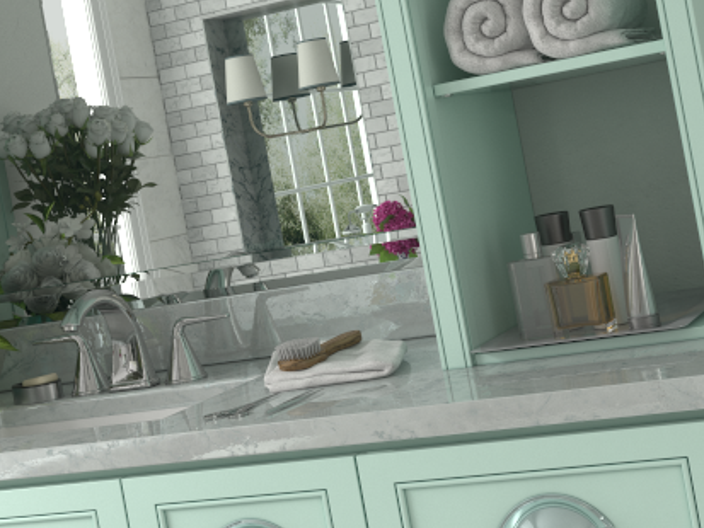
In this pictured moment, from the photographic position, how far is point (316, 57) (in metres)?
2.93

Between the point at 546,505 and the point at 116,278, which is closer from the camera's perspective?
the point at 546,505

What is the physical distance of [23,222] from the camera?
3.27 m

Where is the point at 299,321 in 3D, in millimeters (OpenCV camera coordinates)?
(-104, 111, 3010)

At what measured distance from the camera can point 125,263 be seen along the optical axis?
3178 millimetres

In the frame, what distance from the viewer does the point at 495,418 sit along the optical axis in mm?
2093

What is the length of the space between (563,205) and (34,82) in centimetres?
118

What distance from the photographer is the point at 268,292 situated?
3030 mm

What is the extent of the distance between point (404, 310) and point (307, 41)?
56cm

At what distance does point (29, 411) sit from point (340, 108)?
0.86m

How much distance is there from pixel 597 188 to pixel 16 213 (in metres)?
1.29

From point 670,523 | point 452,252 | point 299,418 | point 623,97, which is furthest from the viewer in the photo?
point 623,97

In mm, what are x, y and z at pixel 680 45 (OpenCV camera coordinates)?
(487, -323, 2201)

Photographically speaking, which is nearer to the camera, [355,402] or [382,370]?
[355,402]

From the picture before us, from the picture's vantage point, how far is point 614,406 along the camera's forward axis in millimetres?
2020

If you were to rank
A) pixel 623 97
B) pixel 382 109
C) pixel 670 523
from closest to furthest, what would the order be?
pixel 670 523 → pixel 623 97 → pixel 382 109

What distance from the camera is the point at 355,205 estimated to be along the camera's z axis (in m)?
2.94

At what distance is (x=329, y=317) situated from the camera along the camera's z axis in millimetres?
2980

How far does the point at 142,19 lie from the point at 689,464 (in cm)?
159

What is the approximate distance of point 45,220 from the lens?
3.25m

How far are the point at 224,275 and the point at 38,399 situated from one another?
17.1 inches

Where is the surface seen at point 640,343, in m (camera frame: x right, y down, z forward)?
(0.44, 0.12, 2.30)

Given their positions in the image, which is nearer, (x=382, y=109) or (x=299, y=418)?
(x=299, y=418)
